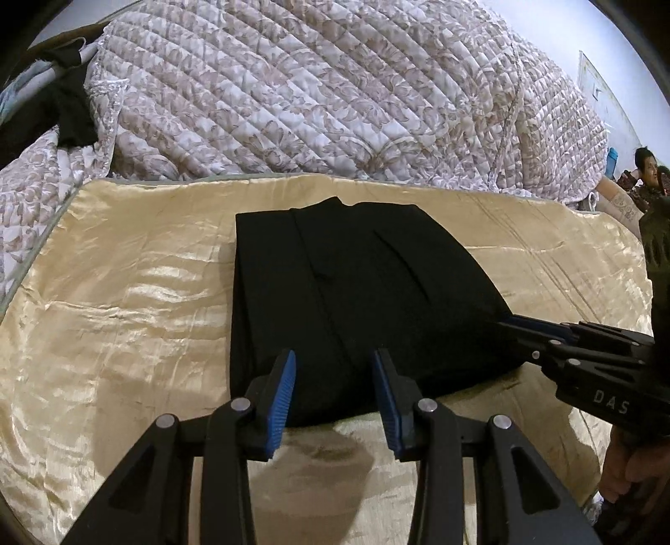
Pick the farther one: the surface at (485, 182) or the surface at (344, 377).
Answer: The surface at (485, 182).
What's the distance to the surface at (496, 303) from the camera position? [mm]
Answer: Around 169mm.
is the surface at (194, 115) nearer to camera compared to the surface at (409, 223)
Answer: No.
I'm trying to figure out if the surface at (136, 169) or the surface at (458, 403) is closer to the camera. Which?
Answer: The surface at (458, 403).
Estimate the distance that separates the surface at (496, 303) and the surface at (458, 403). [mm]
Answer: Around 84mm.
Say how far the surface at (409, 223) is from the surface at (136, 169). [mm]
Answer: Around 429mm.
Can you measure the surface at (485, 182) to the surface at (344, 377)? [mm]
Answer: Around 555mm.
